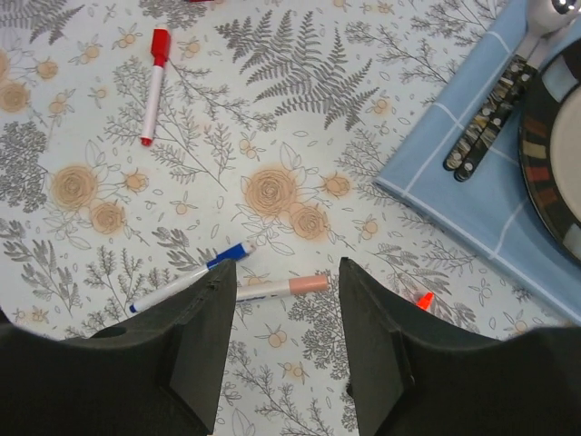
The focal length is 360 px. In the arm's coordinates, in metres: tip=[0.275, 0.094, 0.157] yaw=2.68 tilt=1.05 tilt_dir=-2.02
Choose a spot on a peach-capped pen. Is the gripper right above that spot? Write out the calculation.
Peach-capped pen: pixel (280, 288)
Where the gripper would land: (292, 276)
Gap right in the picture ≈ -0.009 m
Gap up in the picture ≈ -0.009 m
Picture right, in the arm's axes = (cos(yaw), sin(yaw)) = (cos(2.68), sin(2.68)) = (-0.895, 0.445)
Picture up, in the arm's axes = (-sin(yaw), cos(yaw)) = (-0.445, -0.895)
Move = gap right × picture right + gap up × picture up = -0.009 × (-0.895, 0.445) + (-0.009) × (-0.445, -0.895) = (0.012, 0.004) m
Target = tip + move = (0.275, 0.094) + (0.012, 0.004) = (0.287, 0.098) m
Length of the move = √(0.012² + 0.004²) = 0.013 m
Lined up (within 0.02 m)? 0.013 < 0.02, so yes
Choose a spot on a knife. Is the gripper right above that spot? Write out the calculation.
Knife: pixel (480, 136)
Where the gripper would land: (292, 276)
Gap right in the picture ≈ 0.155 m
Gap up in the picture ≈ 0.114 m
Picture right, in the arm's axes = (cos(yaw), sin(yaw)) = (cos(2.68), sin(2.68)) = (-0.895, 0.445)
Picture up, in the arm's axes = (-sin(yaw), cos(yaw)) = (-0.445, -0.895)
Move = gap right × picture right + gap up × picture up = 0.155 × (-0.895, 0.445) + 0.114 × (-0.445, -0.895) = (-0.189, -0.033) m
Target = tip + move = (0.275, 0.094) + (-0.189, -0.033) = (0.086, 0.061) m
Length of the move = √((-0.189)² + (-0.033)²) = 0.192 m
Lined up (within 0.02 m)? 0.192 ≥ 0.02, so no
